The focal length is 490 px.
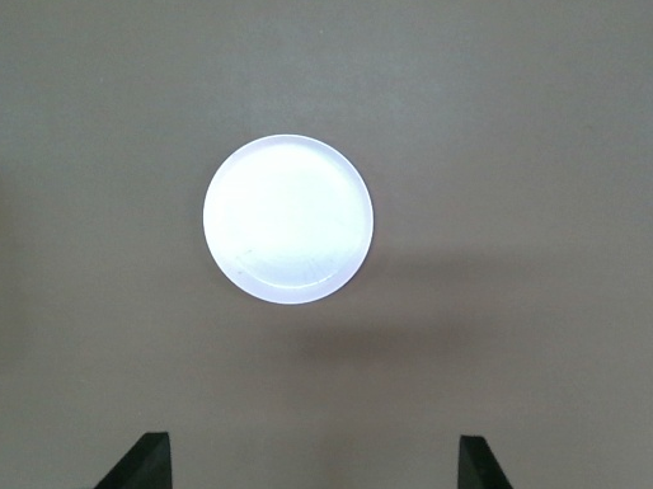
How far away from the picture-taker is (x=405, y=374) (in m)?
0.577

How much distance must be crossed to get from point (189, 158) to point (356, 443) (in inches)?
15.38

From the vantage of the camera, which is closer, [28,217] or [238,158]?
[238,158]

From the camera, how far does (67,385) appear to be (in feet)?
1.980

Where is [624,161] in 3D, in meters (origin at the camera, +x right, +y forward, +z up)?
(0.328, 0.527, 0.091)

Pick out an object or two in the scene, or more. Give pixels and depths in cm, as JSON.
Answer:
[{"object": "white plate", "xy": [287, 220], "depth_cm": 55.5}]

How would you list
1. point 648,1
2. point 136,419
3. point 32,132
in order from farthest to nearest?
1. point 136,419
2. point 32,132
3. point 648,1

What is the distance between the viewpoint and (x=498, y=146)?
53.3 cm

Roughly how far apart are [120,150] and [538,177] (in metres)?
0.462

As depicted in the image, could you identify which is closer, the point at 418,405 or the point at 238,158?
the point at 238,158

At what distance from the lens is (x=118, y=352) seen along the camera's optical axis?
594 millimetres

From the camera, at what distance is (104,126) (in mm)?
554

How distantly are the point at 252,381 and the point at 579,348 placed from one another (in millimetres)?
393

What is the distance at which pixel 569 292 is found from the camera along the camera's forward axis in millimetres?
551

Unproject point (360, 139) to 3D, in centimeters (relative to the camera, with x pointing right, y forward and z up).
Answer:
(3.7, 54.1, 11.4)

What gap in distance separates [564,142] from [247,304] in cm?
39.9

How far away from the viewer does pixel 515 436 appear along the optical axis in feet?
1.903

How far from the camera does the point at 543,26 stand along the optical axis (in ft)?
1.682
